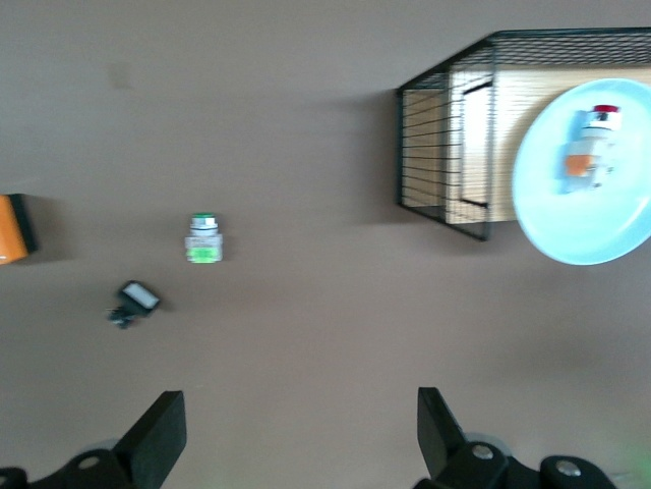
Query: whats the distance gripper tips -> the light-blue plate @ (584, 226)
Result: Straight-line range from the fingertips to the light-blue plate @ (584, 226): 39.5 cm.
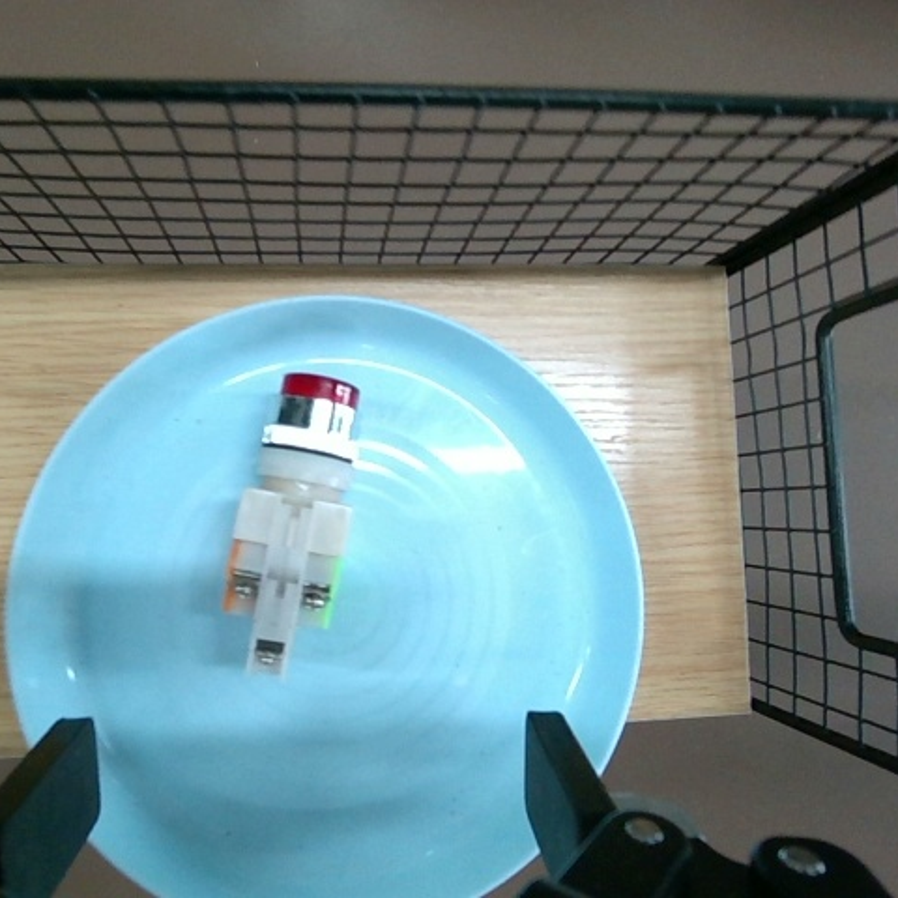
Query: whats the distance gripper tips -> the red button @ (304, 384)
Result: Straight-line range from the fingertips to the red button @ (304, 384): 9.5 cm.
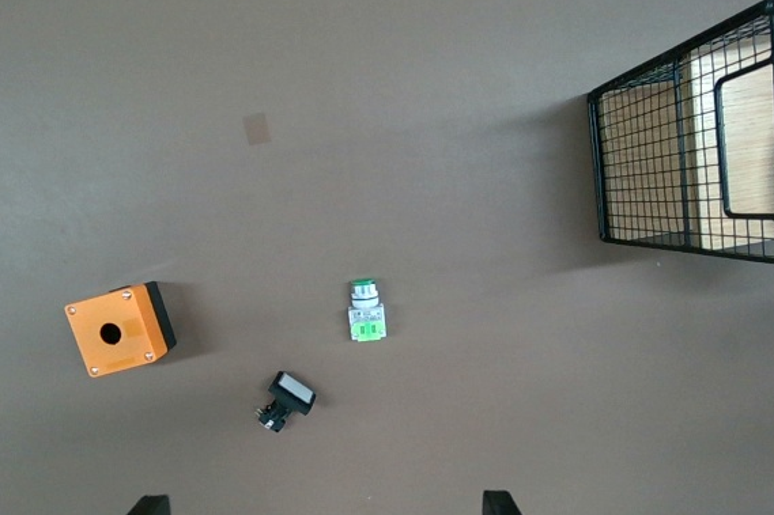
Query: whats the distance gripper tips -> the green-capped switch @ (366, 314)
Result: Straight-line range from the fingertips to the green-capped switch @ (366, 314): 39.3 cm.
